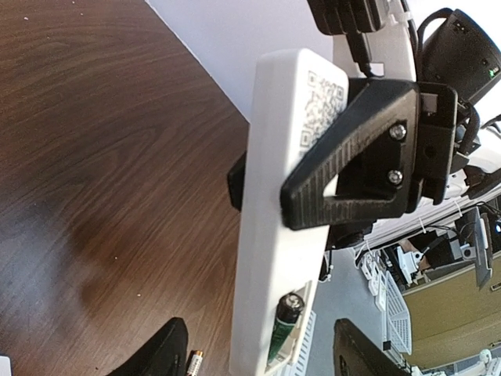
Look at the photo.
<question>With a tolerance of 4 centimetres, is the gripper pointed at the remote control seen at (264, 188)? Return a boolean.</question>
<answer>false</answer>
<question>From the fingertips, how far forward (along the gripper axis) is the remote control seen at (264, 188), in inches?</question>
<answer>0.5</answer>
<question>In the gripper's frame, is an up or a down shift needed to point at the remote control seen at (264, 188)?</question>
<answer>up</answer>
